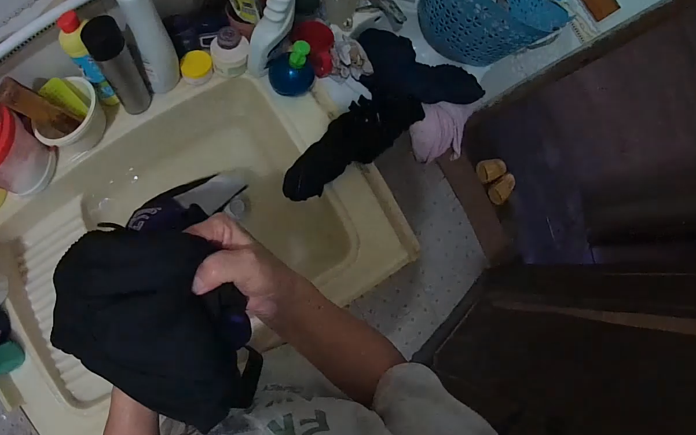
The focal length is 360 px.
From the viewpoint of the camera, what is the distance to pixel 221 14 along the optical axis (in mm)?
513

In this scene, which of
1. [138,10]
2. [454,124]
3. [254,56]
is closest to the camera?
[138,10]

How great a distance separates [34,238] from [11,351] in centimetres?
23.4

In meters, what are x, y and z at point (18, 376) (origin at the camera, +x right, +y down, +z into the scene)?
(-0.580, 0.282, 0.385)

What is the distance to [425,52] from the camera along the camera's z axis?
0.897 metres

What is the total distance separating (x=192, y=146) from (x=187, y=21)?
0.385 m

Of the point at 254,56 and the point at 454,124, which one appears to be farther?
the point at 454,124

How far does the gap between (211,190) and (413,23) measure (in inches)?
27.92

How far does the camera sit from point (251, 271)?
25.1 cm

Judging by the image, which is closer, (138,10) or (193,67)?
(138,10)

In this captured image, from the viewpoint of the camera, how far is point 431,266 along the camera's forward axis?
4.897ft

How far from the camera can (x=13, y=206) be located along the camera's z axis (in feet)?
1.413

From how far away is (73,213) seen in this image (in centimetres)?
54.5

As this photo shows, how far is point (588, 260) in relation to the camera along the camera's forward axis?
1.796 meters

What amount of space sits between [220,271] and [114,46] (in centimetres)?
35.3

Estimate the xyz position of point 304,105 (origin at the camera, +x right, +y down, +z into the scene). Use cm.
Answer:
(-7.2, -20.5, 62.4)

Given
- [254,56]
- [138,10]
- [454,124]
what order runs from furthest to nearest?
1. [454,124]
2. [254,56]
3. [138,10]

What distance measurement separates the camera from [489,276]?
158.6 centimetres

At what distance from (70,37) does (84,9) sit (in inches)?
4.81

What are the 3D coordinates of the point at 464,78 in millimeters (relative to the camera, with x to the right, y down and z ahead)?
(285, -322, 755)

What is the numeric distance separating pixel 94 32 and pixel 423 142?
673 mm

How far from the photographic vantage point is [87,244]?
216mm
